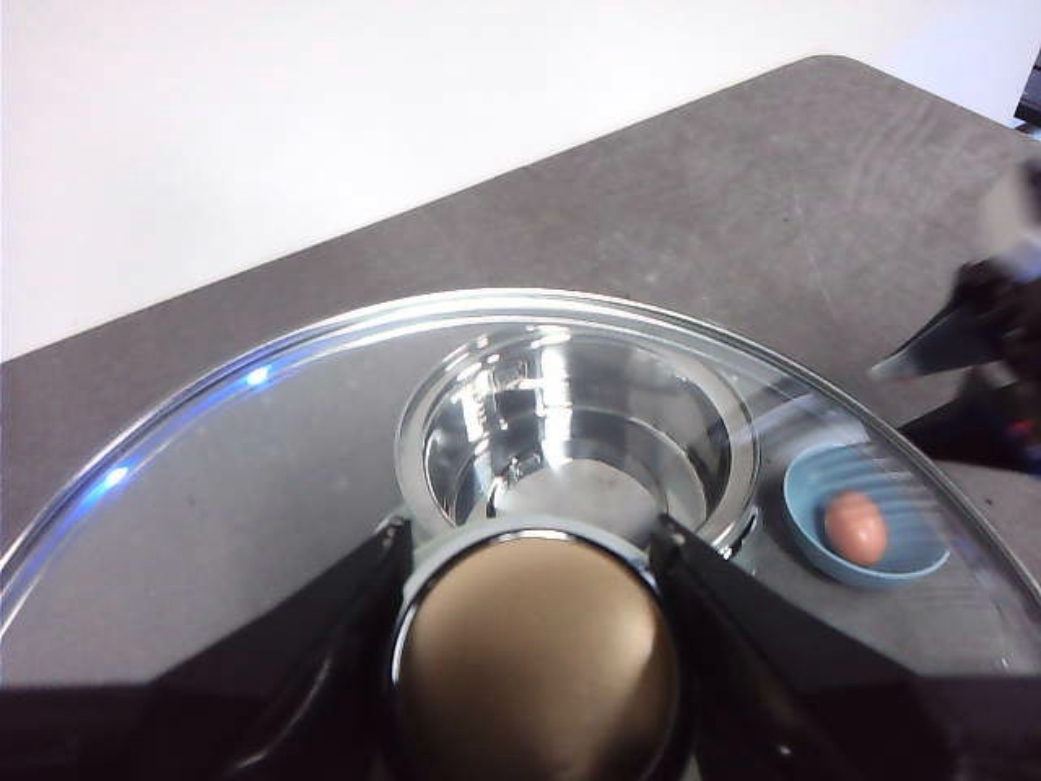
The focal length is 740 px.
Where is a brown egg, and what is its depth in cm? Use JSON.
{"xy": [854, 524], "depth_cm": 52.8}
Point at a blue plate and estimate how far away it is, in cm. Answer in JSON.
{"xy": [913, 562], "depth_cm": 51.6}
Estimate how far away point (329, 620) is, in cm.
9.3
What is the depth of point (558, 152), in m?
0.989
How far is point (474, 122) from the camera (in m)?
0.899
